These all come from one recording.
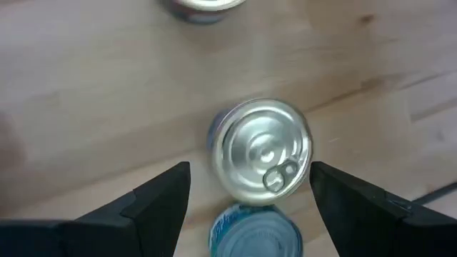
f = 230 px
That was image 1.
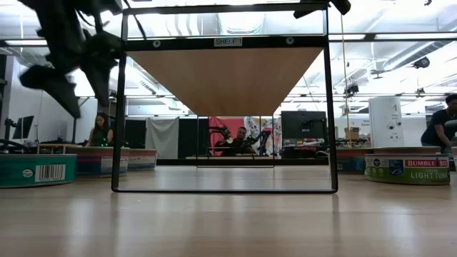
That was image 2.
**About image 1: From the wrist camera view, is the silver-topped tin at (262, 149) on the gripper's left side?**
No.

